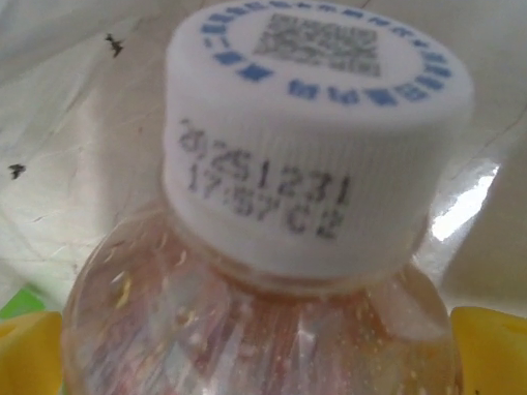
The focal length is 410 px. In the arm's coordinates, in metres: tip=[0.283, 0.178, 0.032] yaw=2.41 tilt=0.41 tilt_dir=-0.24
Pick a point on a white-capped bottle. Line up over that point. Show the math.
White-capped bottle: pixel (315, 133)
Spot straight below the gripper: (283, 260)
Offset right in the image ≈ 0.012 m
Offset up in the image ≈ 0.059 m
Image right, in the arm's axes = (cos(yaw), sin(yaw)) = (cos(2.41), sin(2.41)) = (-0.744, 0.668)
Image up, in the arm's axes = (-sin(yaw), cos(yaw)) = (-0.668, -0.744)
Move = offset right × image right + offset up × image up = 0.012 × (-0.744, 0.668) + 0.059 × (-0.668, -0.744) = (-0.048, -0.036) m
Goal = tip + move = (0.283, 0.178) + (-0.048, -0.036) = (0.235, 0.142) m
Length of the move = √((-0.048)² + (-0.036)²) = 0.060 m
Lined up before moving (within 0.02 m)? 0.060 ≥ 0.02, so no
